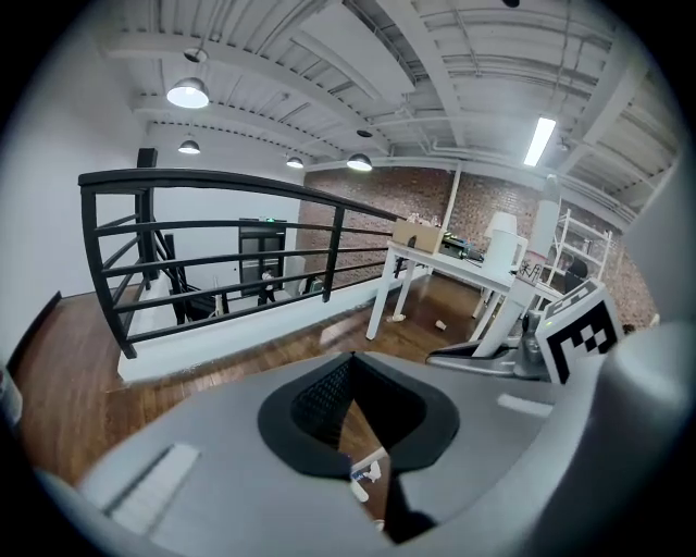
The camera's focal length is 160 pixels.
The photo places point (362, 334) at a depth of 4.2 feet.
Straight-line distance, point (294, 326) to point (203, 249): 16.6 feet.
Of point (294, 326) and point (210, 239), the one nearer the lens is point (294, 326).
